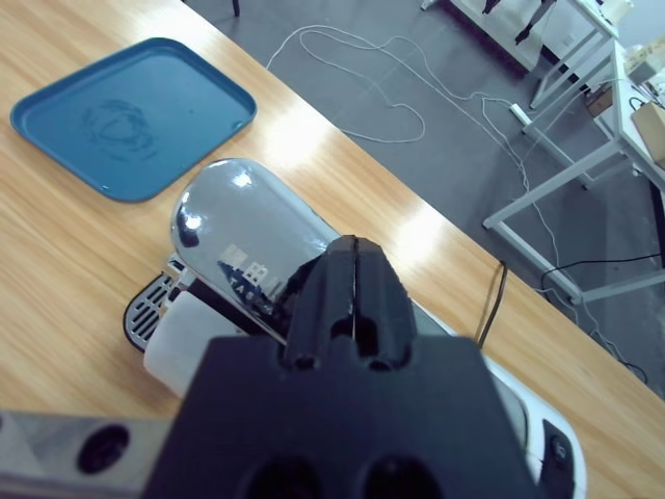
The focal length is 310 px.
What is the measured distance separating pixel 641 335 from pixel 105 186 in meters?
2.844

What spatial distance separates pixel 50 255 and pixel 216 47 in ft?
1.158

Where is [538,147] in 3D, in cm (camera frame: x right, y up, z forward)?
(157.0, 93.3, 243.6)

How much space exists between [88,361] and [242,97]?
1.157 ft

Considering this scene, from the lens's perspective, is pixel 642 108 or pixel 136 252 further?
pixel 642 108

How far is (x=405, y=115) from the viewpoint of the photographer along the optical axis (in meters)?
1.848

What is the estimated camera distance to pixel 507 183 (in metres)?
2.034

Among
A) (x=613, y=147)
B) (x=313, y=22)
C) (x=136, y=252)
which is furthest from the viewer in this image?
(x=313, y=22)

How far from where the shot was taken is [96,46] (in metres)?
0.355

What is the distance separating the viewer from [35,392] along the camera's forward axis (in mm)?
226

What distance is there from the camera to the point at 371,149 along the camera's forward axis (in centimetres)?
161.5

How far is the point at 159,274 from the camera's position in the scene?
0.272m

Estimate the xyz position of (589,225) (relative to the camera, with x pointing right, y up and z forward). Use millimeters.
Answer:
(1857, 295, 2283)

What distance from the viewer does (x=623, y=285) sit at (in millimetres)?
1638

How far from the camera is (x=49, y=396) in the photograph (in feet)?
0.748

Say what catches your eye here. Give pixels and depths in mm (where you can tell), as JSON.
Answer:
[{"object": "thin white cable", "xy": [358, 78]}, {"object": "dark grey floor", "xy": [457, 62], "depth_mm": 2398}, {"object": "black cable", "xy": [604, 261]}, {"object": "coffee machine", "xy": [240, 251]}]

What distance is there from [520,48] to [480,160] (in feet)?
6.176

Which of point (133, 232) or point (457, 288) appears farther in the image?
point (457, 288)
